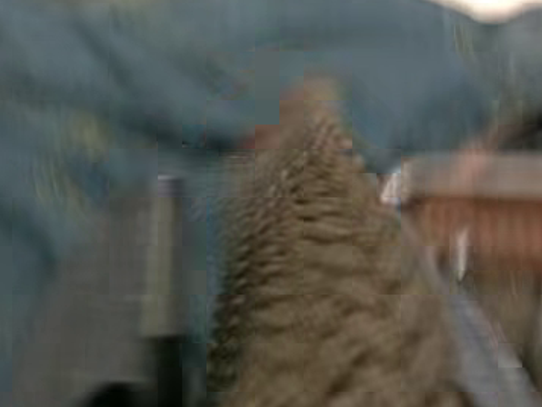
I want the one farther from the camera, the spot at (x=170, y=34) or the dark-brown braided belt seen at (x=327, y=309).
spot at (x=170, y=34)
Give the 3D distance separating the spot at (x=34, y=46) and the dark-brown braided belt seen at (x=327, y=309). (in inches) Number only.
11.1
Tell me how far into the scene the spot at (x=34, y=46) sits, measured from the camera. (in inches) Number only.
11.7
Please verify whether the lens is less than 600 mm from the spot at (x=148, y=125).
yes
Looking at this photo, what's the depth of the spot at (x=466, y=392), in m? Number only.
0.065
